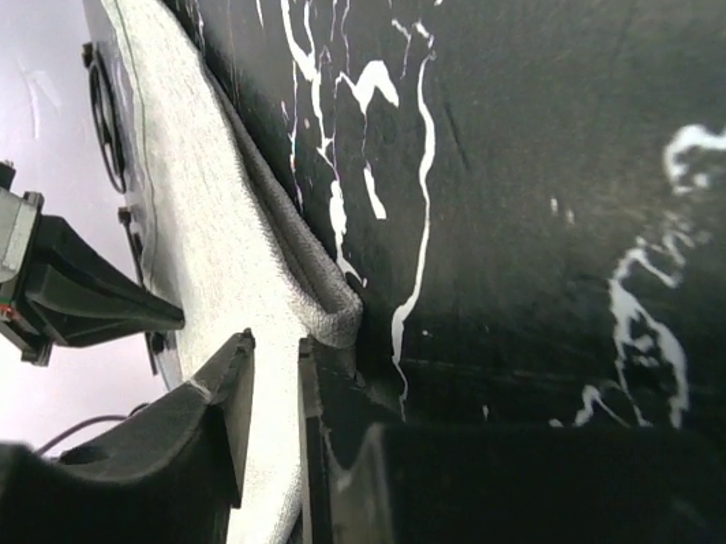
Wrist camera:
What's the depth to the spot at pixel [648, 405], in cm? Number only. 6.9
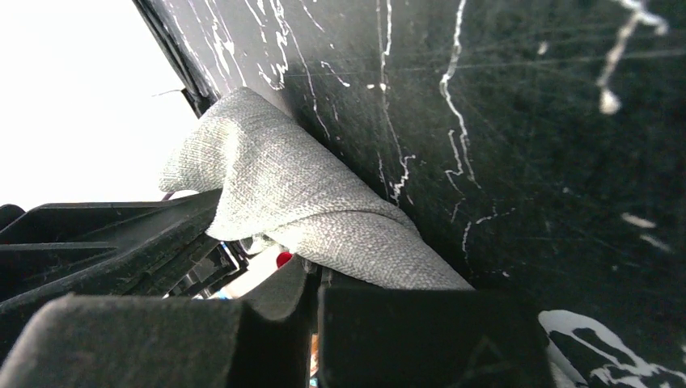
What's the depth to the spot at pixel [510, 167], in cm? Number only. 6.2
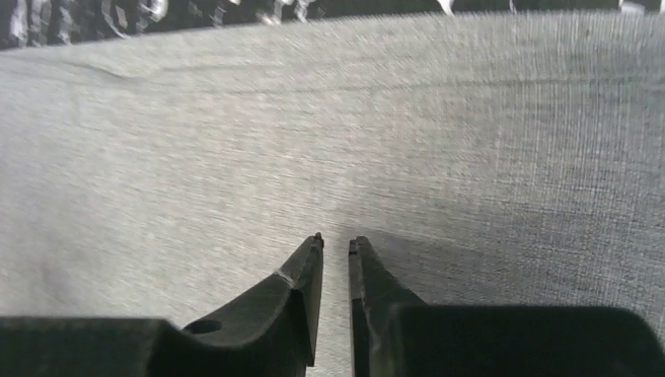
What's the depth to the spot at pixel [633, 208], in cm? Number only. 10.9
